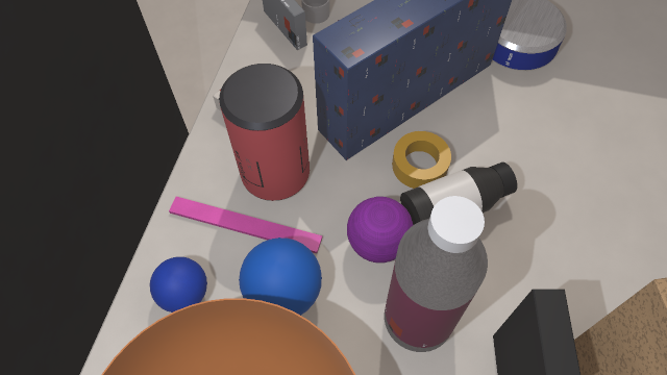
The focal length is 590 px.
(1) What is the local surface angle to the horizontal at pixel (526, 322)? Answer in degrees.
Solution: 90
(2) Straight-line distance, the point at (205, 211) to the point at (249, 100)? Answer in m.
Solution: 0.134
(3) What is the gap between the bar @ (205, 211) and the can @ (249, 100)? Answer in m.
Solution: 0.020
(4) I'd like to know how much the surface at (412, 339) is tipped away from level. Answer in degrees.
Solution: 90
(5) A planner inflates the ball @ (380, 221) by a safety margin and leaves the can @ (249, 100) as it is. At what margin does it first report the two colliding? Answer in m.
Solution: 0.060
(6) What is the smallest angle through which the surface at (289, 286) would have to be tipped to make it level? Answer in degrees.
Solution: 36
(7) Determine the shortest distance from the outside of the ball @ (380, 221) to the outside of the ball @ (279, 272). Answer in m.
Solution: 0.033
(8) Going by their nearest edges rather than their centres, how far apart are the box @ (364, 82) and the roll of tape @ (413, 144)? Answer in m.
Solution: 0.020
